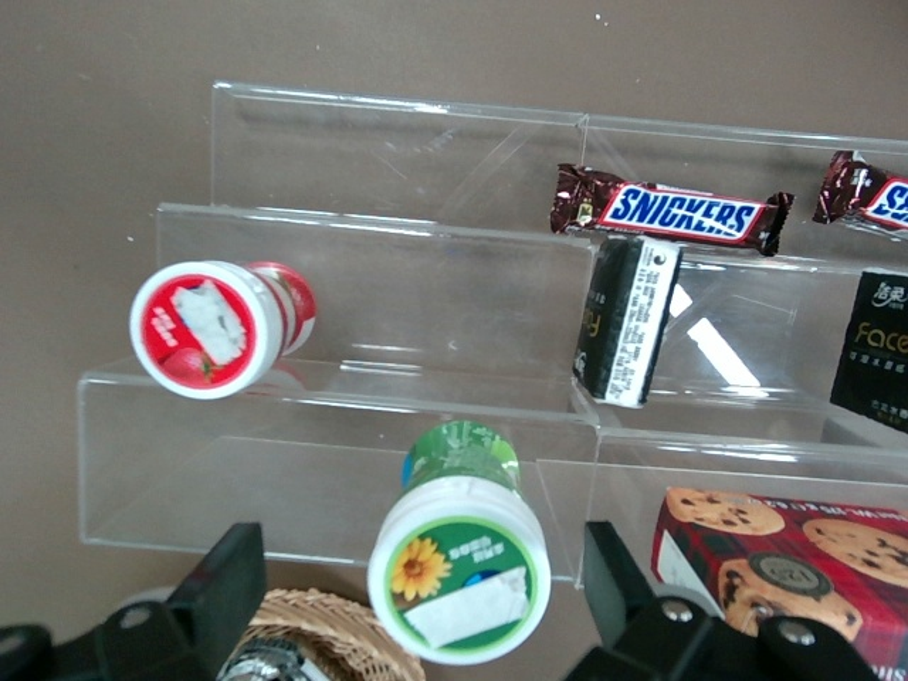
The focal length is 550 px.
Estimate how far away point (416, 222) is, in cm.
37.3
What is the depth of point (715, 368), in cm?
37.0
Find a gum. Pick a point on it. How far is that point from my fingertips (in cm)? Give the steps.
Where the fingertips would meet: at (426, 529), depth ≈ 15.5 cm
Gum: at (457, 555), depth ≈ 16.1 cm
Forward = object depth - fingertip depth = 16.1 - 15.5 = 0.6 cm
Right of the fingertips ≈ 0.9 cm
Down from the fingertips ≈ 1.0 cm
Total distance = √(forward² + right² + down²) = √(0.6² + 0.9² + 1.0²) = 1.5 cm
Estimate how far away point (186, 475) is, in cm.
24.6
